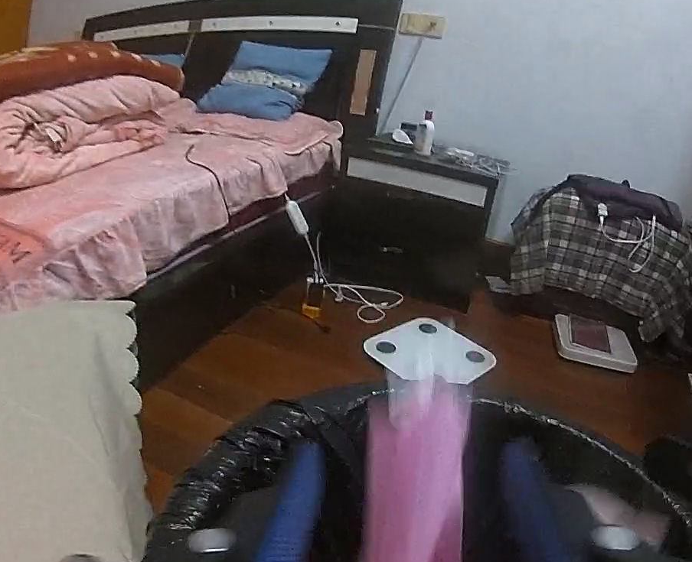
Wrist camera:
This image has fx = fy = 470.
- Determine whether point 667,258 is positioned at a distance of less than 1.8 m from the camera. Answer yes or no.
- Yes
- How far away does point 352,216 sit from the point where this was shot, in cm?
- 152.9 cm
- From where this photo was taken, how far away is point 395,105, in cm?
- 170.1 cm
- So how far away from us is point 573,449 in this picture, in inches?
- 11.4 in
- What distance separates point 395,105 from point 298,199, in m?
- 0.581 m
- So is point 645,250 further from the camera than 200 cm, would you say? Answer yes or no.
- No
